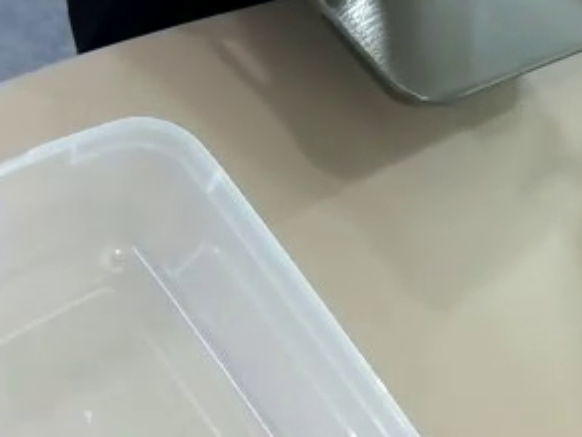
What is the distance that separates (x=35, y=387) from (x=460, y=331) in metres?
0.382

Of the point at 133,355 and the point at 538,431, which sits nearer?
the point at 133,355

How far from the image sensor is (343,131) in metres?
0.702

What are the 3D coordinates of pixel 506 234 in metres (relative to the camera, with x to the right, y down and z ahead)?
(0.230, 0.016, 0.760)

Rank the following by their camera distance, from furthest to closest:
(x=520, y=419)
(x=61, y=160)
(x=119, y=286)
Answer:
(x=520, y=419), (x=119, y=286), (x=61, y=160)

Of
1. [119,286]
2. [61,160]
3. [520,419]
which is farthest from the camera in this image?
[520,419]

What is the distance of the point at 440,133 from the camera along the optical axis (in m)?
0.794

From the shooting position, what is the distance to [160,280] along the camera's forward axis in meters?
0.504

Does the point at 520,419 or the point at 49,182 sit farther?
the point at 520,419

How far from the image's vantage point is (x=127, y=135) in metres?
0.398

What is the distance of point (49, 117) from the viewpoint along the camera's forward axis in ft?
1.720

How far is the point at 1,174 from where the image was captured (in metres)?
0.357

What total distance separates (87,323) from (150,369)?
50 mm

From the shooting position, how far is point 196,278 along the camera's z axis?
0.477 metres

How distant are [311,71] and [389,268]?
0.726ft

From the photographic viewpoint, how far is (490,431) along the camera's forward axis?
594 millimetres

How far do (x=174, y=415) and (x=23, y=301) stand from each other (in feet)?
0.396

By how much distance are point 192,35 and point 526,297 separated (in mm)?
422

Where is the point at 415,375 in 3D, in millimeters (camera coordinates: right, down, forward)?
(101, 129, 583)

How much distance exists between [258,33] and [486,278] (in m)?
0.331

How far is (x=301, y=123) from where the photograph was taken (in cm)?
66.6

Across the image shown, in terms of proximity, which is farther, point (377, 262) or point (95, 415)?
point (377, 262)

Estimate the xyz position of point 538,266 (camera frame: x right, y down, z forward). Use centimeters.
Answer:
(26.9, 5.2, 76.4)
